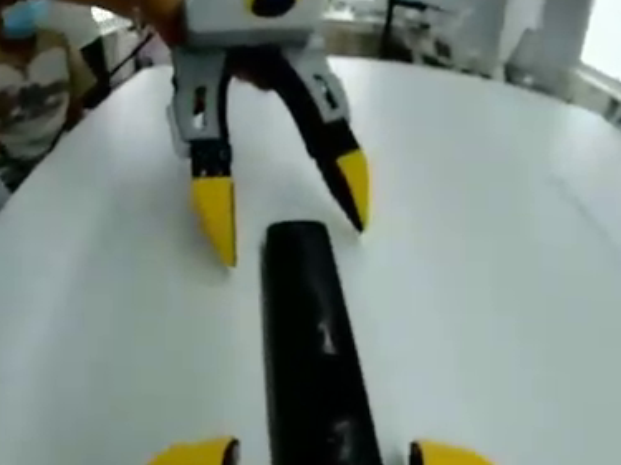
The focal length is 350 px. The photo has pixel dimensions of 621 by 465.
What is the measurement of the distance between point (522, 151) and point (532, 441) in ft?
1.180

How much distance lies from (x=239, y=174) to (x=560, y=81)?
107.25 inches

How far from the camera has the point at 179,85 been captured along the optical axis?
0.185 meters

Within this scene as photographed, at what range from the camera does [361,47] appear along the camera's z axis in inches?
75.52

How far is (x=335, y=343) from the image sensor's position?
149 mm

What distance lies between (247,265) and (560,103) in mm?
909

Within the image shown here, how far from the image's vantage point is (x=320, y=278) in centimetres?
17.8

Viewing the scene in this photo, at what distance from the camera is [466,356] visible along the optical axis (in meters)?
0.159

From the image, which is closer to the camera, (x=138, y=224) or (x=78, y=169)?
(x=138, y=224)

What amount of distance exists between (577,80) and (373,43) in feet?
6.297

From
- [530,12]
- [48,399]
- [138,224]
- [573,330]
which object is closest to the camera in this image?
[48,399]

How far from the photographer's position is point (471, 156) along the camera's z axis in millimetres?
337

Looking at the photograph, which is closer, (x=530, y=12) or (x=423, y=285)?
(x=423, y=285)

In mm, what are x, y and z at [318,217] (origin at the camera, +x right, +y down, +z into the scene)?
(6, -10, 239)

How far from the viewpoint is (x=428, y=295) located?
18.9 cm

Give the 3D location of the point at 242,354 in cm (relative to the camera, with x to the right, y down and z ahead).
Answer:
(-3.3, 5.8, 15.7)

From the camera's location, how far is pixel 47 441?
0.108 metres

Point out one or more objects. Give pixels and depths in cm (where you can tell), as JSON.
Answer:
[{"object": "seated person", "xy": [27, 95]}, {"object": "remote control", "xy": [317, 356], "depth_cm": 14.3}]
